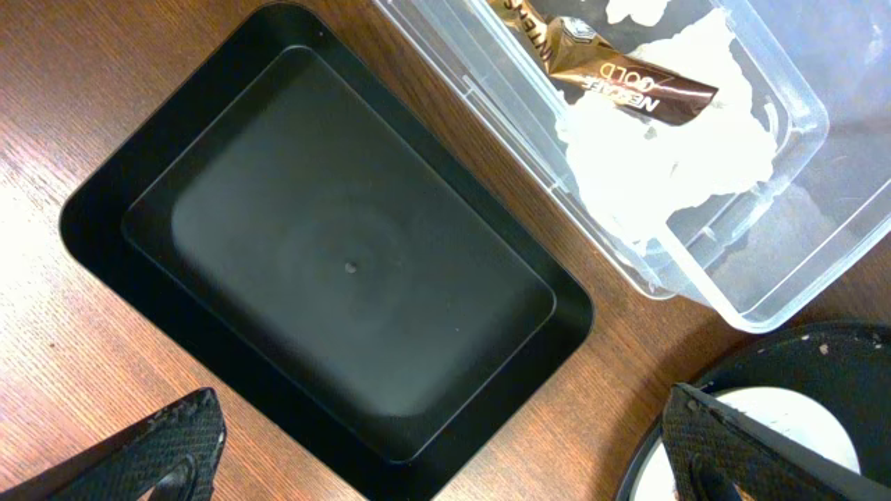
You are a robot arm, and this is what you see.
**How far forward is the shallow black tray @ [283, 221], measured from the fingertips along where the gripper points?**
~0.199 meters

**How much left-right adjustment before the fingers are lined up with the shallow black tray @ [283, 221]?**
left: 0.105 meters

